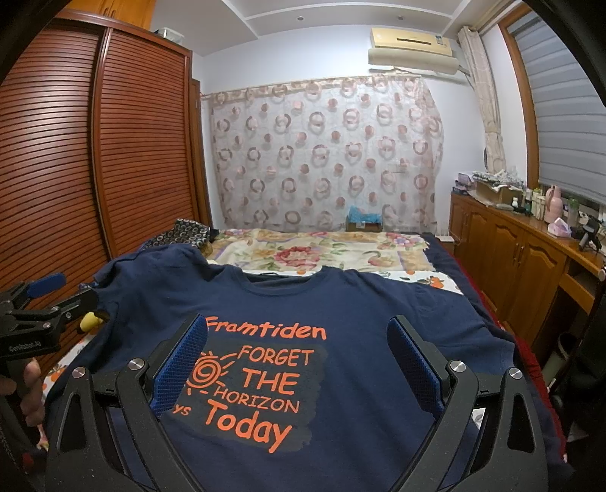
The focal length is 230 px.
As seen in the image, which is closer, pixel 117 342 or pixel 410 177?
pixel 117 342

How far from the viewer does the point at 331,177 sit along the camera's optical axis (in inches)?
82.08

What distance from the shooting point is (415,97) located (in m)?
1.598

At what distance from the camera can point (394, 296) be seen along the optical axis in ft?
1.164

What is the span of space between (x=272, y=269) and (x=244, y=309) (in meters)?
0.764

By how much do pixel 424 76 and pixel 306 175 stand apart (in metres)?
1.584

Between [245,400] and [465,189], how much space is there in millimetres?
2223

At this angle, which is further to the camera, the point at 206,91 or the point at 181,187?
the point at 206,91

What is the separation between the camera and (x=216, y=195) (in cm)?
235.9

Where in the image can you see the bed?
(341, 250)

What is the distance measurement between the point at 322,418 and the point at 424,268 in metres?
1.040

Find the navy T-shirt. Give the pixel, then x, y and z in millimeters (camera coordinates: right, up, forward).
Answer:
(341, 397), at (46, -149, 201)

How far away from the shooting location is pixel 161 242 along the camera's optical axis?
491mm

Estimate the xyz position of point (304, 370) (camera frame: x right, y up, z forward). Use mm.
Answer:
(9, -137, 244)

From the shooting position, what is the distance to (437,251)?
3.854 feet

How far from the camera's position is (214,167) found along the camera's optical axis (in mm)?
2243

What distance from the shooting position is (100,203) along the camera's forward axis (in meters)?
0.692

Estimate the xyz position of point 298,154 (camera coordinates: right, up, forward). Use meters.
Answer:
(0.015, 0.907, 2.061)

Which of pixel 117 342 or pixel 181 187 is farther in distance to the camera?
pixel 181 187
